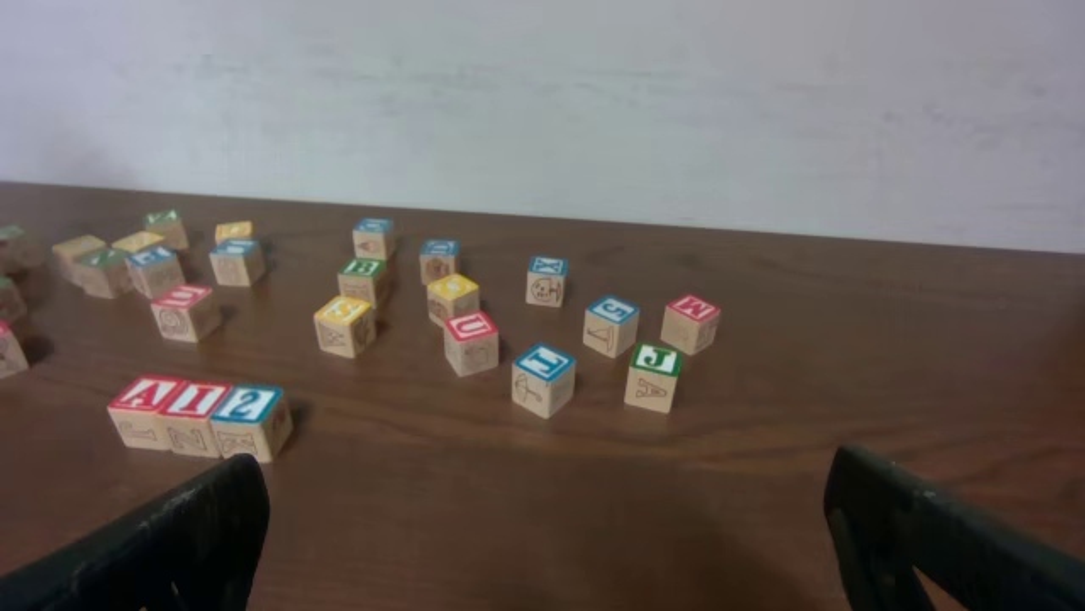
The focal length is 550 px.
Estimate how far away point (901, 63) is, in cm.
51.5
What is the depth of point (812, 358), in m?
0.410
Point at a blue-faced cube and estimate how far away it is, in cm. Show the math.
Pixel: (548, 270)
Opposite edges: (543, 303), (550, 256)
Apparent size = sqrt((550 - 543)**2 + (303 - 256)**2) = 48 px
Actual size ~ 3.9 cm
Depth = focal length * actual size / apparent size = 550 * 3.9 / 48 = 44.7 cm
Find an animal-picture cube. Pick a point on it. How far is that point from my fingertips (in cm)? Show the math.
Where the fingertips would meet: pixel (535, 505), depth ~ 9.5 cm
Animal-picture cube: pixel (690, 314), depth ~ 40.1 cm
Forward = object depth - fingertip depth = 40.1 - 9.5 = 30.6 cm
Right of the fingertips ~ 11.2 cm
Down from the fingertips ~ -2.6 cm
Distance = sqrt(forward**2 + right**2 + down**2) = sqrt(30.6**2 + 11.2**2 + (-2.6)**2) = 32.7 cm
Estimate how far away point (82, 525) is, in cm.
27.3
